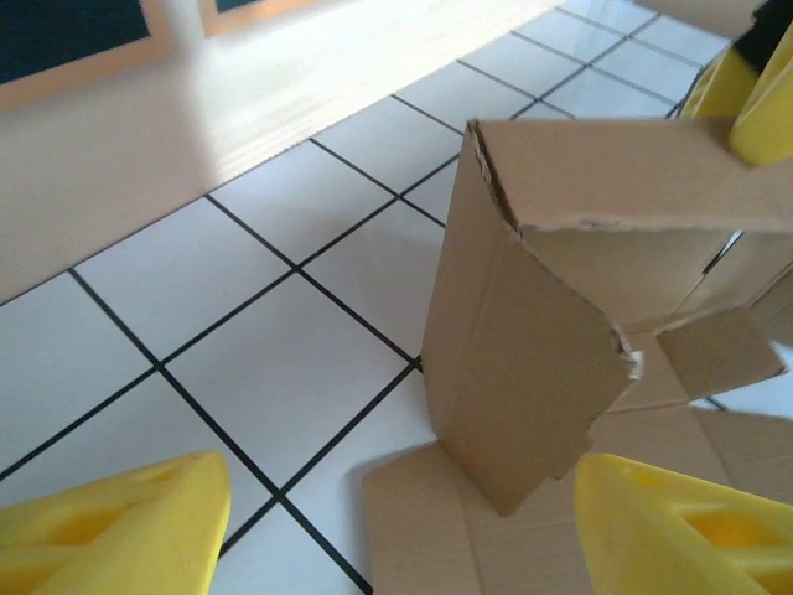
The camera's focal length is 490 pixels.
Input: Compute the distance along the gripper's forward axis from the finger tips to the box near x=596, y=282.
Output: Estimated 152mm.
Input: left or right for the box near x=596, y=282
Output: Right!
